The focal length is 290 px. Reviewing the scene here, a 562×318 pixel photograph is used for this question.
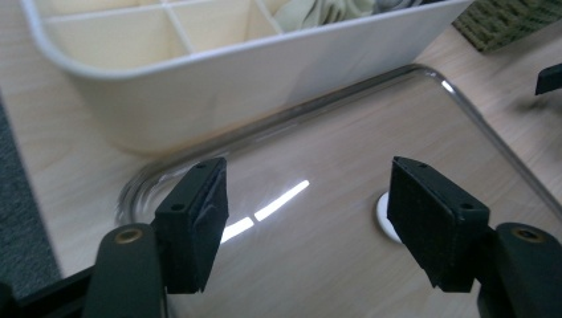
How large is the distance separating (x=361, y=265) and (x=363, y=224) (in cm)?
2.6

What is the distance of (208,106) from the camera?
154 mm

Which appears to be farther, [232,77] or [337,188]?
[337,188]

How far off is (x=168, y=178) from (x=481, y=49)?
0.358 meters

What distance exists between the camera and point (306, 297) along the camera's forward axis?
0.515 feet

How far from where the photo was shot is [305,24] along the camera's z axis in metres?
0.169

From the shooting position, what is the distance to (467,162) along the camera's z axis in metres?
0.238

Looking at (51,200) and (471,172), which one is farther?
(471,172)

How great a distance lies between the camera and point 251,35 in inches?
7.92

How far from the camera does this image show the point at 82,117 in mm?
171

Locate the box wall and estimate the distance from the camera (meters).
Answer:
(219, 93), 0.148 meters

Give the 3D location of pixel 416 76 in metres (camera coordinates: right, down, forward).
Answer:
(0.130, -0.078, 0.271)

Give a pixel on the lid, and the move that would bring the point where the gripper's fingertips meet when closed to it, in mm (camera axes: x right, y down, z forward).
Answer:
(318, 219), offset (13, 31, 67)

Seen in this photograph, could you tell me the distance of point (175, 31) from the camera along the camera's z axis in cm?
15.9

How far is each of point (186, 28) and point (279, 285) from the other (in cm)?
16.4

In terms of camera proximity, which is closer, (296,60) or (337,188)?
(296,60)

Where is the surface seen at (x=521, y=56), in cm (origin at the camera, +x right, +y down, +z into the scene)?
(29.4, -12.5, 34.7)

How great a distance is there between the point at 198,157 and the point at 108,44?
0.265 feet

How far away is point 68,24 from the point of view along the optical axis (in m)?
0.141
